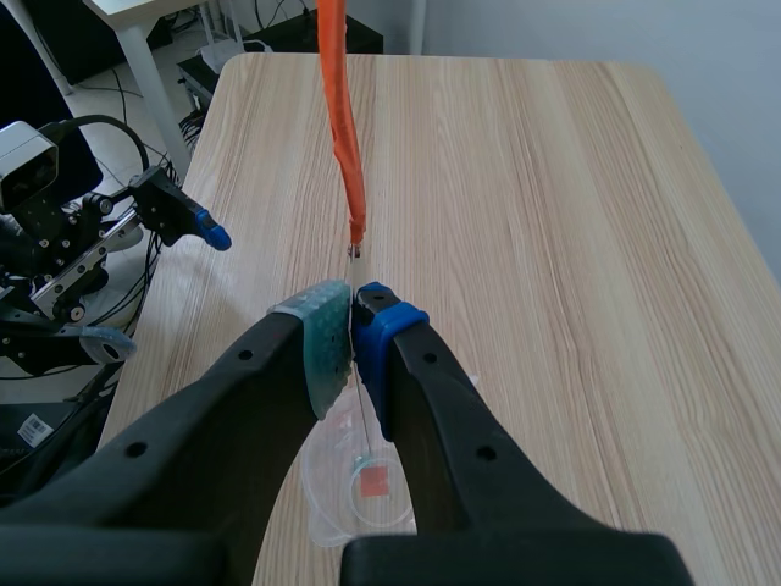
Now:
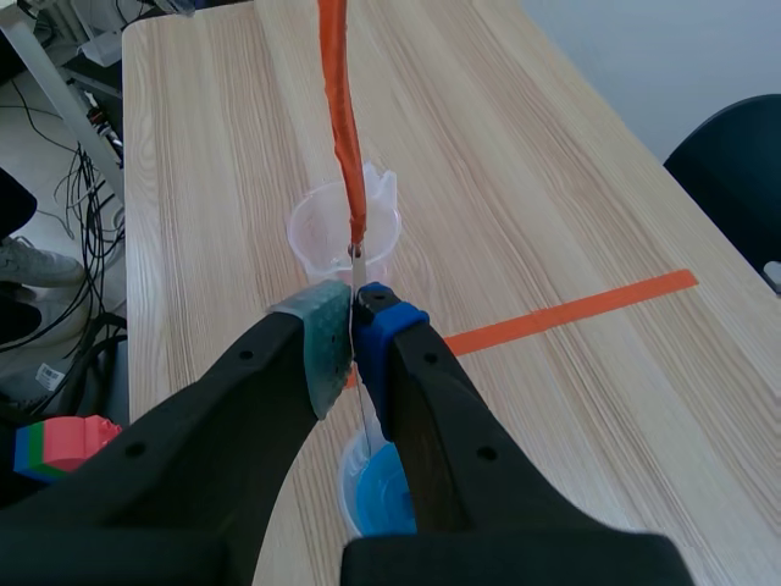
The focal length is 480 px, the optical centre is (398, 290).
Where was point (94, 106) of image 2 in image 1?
[197, 109]
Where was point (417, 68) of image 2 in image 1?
[544, 185]
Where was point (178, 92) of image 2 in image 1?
[258, 148]
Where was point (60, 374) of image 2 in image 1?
[48, 427]
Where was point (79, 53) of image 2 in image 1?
[198, 54]
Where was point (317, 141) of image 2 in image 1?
[397, 256]
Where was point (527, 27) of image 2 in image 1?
[696, 159]
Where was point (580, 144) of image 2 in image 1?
[740, 354]
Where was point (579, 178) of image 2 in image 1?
[730, 410]
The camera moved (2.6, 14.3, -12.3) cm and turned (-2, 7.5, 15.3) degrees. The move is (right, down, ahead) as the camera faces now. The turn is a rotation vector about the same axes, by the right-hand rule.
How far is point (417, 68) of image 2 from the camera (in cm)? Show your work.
Match in image 1: (544, 185)
Lens distortion: small
Corrected for the turn = (544, 185) rotated by (2, -7.5, -15.3) degrees = (445, 144)
Shift in y = 144 − 68 = 76 px
Pixels from centre = 144 − 290 = -146 px
Depth = (focal length × move down − pixels from centre × move ahead) ÷ shift = (480 × 14.3 − (-146) × (-12.3)) ÷ 76 = (6864 − 1795.8) ÷ 76 = 5068.2 ÷ 76 = 66.7 cm
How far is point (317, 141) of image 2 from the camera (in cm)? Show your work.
Match in image 1: (397, 256)
Lens distortion: small
Corrected for the turn = (397, 256) rotated by (2, -7.5, -15.3) degrees = (323, 249)
Shift in y = 249 − 141 = 108 px
Pixels from centre = 249 − 290 = -41 px
Depth = (focal length × move down − pixels from centre × move ahead) ÷ shift = (480 × 14.3 − (-41) × (-12.3)) ÷ 108 = (6864 − 504.3) ÷ 108 = 6359.7 ÷ 108 = 58.9 cm
